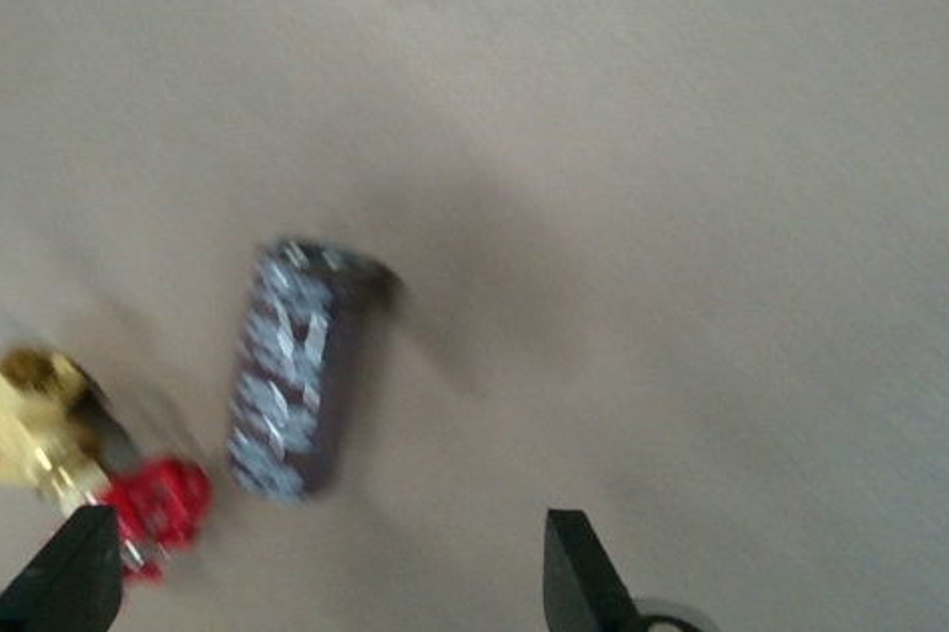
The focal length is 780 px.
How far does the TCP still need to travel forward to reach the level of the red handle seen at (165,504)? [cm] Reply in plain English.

In the pointing direction, the distance still to close between the jaws and the red handle seen at (165,504) is 4.1 centimetres.

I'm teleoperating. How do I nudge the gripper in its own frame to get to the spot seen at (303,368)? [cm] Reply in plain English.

Expressed in the hand's own frame, the displacement to the spot seen at (303,368) is 0.8 centimetres left, 3.5 centimetres up and 2.4 centimetres forward.

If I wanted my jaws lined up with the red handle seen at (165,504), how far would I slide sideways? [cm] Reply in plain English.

I need to move sideways to line up with the red handle seen at (165,504), and the move is 4.6 centimetres left.

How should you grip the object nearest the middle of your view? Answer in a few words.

Gently, around its sides

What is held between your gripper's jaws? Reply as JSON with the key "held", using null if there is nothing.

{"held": null}

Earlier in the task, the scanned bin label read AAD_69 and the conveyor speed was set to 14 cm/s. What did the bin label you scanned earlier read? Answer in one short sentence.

The bin label read AAD_69.

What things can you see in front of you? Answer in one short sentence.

I can see a dark, shiny cylinder, a brass-coloured fitting with a red part, a pale grey surface and two black gripper jaws.

